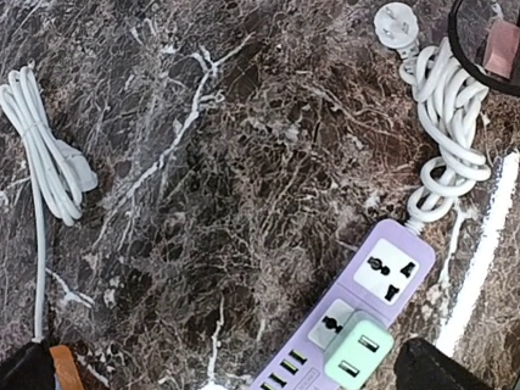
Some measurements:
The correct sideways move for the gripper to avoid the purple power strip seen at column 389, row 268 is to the left.
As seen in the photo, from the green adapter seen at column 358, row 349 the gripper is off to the left.
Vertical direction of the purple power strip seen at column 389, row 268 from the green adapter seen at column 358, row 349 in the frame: up
